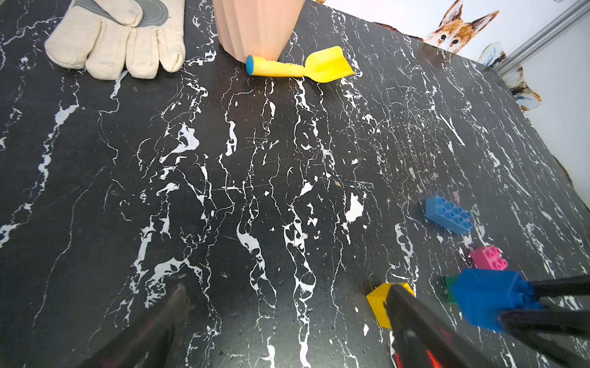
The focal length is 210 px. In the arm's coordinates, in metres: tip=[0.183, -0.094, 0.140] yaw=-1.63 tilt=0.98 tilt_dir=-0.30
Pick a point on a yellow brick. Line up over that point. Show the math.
Yellow brick: pixel (378, 299)
Where the gripper would land: (246, 293)
Gap right in the image ≈ 0.145 m
Gap up in the image ≈ -0.007 m
Image right, in the arm's axes = (cos(yaw), sin(yaw)) = (cos(-1.63), sin(-1.63)) = (-0.059, -0.998)
Image up, in the arm's axes = (-sin(yaw), cos(yaw)) = (0.998, -0.059)
Move = gap right * image right + gap up * image up = 0.145 * (-0.059, -0.998) + (-0.007) * (0.998, -0.059) = (-0.016, -0.144) m
Target = tip + move = (0.183, -0.094) + (-0.016, -0.144) = (0.167, -0.238) m
Length of the move = sqrt((-0.016)^2 + (-0.144)^2) = 0.145 m
Already lined up (within 0.02 m)? 0.145 >= 0.02, so no
